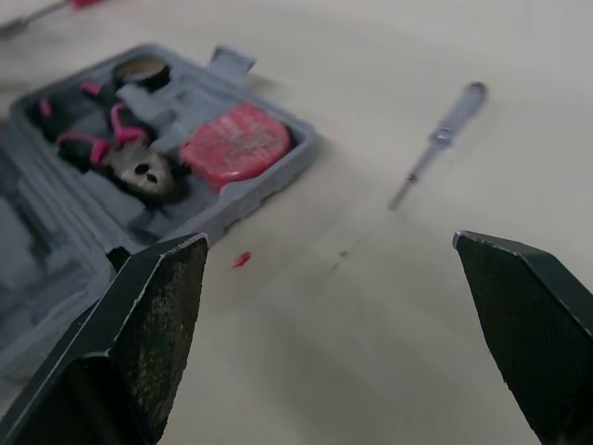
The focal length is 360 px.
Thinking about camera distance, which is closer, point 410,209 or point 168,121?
point 410,209

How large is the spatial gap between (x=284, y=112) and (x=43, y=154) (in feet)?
0.474

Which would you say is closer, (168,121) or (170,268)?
(170,268)

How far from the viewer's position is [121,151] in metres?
0.205

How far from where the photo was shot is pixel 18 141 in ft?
0.742

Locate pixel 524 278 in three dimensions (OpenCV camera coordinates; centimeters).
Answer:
(4.4, 1.1, 7.0)

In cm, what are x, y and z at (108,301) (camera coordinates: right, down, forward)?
(-3.2, 1.4, 6.1)

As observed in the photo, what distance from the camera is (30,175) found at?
205 mm

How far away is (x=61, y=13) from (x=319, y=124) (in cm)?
35.7

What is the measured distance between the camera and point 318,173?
0.193 metres

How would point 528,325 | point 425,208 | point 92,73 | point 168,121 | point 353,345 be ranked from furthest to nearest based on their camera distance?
1. point 92,73
2. point 168,121
3. point 425,208
4. point 353,345
5. point 528,325

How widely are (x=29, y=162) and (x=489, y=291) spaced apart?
246 mm

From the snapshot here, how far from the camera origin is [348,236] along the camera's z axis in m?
0.169

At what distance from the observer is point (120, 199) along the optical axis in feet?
0.606

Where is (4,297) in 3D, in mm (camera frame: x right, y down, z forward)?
(-134, 35, 163)

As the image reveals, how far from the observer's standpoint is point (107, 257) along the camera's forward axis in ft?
0.537

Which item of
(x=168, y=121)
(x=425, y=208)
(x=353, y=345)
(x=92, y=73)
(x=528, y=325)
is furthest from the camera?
(x=92, y=73)

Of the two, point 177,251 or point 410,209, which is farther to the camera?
point 410,209

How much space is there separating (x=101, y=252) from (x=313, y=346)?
106 millimetres

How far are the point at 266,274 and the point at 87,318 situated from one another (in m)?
0.104

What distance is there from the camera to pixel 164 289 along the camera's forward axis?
2.78 inches

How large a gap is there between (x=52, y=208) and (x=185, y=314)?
0.493ft

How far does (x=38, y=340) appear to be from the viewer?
144 mm
